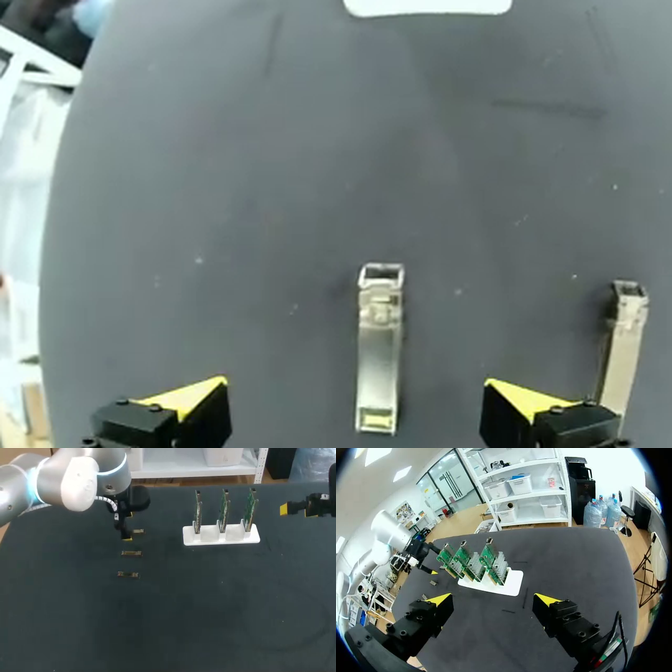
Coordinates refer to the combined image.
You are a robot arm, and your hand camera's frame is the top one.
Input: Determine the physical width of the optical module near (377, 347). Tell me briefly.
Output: The real width of the optical module near (377, 347) is roughly 15 mm.
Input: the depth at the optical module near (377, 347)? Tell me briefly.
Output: The optical module near (377, 347) is at a depth of 119 mm.
